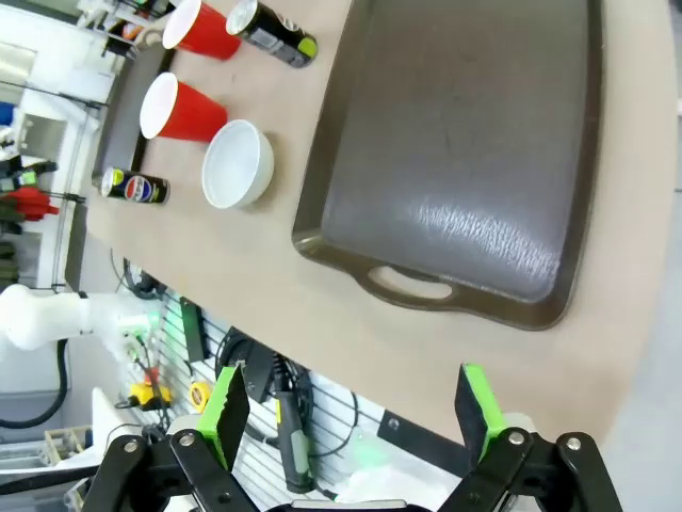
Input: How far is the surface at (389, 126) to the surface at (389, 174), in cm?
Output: 5.2 centimeters
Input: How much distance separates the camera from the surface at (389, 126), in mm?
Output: That's 380 millimeters.
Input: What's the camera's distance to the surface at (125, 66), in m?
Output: I'd estimate 0.822 meters.
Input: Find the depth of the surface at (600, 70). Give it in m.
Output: About 0.243 meters.
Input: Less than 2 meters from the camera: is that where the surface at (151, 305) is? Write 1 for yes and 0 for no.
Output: 1
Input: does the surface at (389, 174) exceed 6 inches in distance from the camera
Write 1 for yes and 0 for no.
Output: 1
